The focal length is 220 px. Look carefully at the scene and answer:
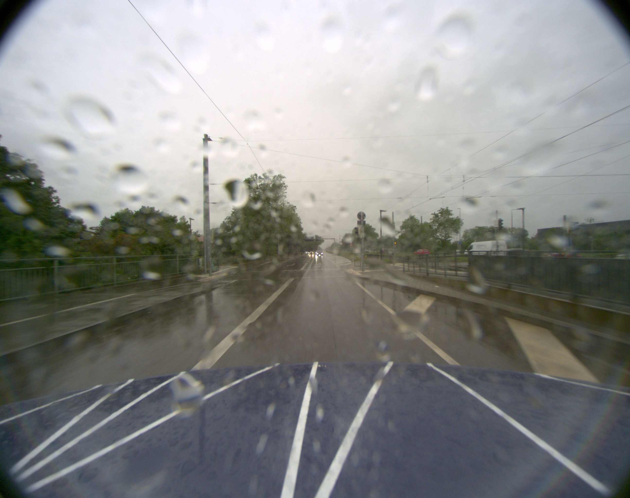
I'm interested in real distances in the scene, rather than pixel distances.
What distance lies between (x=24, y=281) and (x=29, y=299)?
632 millimetres

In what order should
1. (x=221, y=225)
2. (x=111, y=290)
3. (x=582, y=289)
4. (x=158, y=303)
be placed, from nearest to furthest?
(x=582, y=289) → (x=158, y=303) → (x=111, y=290) → (x=221, y=225)

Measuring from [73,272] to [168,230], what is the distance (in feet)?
25.2

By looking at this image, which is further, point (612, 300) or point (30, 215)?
point (30, 215)

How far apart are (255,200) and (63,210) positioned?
64.7 ft

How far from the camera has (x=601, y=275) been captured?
377 cm

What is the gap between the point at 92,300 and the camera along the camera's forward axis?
24.9 feet

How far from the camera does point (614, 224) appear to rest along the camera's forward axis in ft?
236

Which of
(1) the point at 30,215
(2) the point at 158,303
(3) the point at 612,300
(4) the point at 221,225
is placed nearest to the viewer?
(3) the point at 612,300

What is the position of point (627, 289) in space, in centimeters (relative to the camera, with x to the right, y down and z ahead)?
(483, 58, 343)

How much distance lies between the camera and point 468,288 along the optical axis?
6990 mm

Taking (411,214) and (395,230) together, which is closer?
(395,230)

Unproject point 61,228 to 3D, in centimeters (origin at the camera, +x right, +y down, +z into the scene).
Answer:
(-1418, -128, 1230)

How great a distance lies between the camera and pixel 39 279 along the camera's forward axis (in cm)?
741

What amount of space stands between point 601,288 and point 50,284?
1473 centimetres

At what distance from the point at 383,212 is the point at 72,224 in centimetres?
2109

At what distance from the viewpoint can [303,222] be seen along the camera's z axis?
74.3 meters

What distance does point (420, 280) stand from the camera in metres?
10.4

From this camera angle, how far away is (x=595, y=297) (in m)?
3.85

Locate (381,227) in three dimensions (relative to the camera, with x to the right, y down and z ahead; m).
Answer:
(5.36, -1.95, 18.17)

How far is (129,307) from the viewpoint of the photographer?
6.56m

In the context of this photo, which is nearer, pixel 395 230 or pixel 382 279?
pixel 382 279

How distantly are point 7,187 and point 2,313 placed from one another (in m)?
9.57
